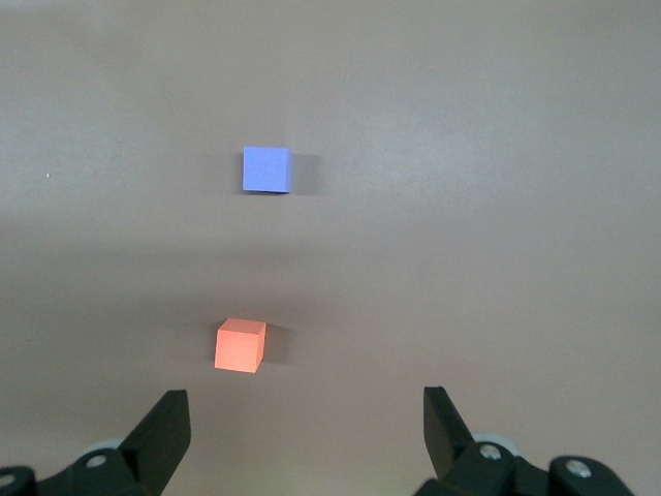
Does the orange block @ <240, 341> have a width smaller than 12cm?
Yes
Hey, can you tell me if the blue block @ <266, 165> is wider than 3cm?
Yes
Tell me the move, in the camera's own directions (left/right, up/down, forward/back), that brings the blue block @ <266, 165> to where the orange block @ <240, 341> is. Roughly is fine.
Left by 5cm, down by 25cm and forward by 3cm
